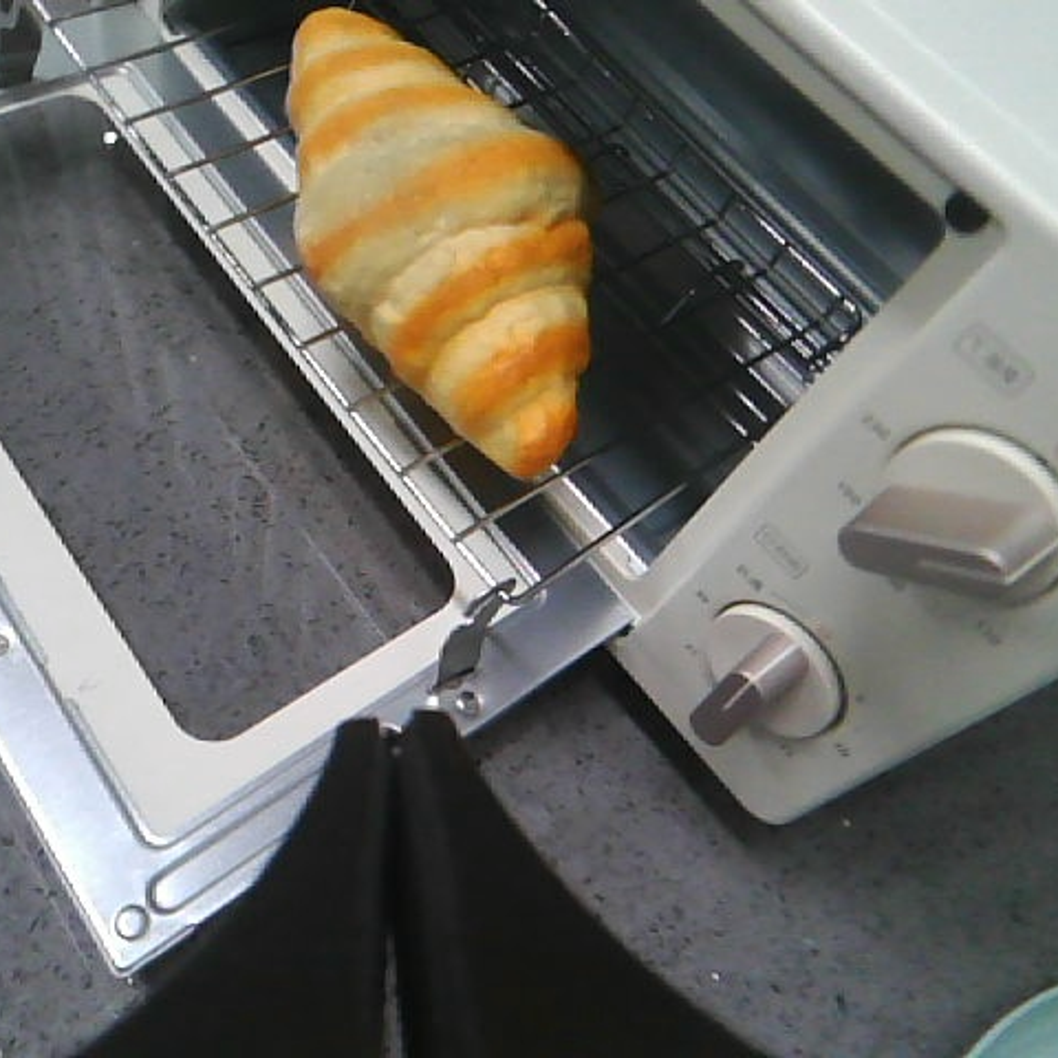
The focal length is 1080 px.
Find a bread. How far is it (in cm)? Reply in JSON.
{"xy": [437, 225], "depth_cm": 26.4}
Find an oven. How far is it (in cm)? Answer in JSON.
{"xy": [816, 512], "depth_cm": 23.3}
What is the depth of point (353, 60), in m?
0.301
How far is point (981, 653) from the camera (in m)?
0.216
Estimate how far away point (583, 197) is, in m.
0.282
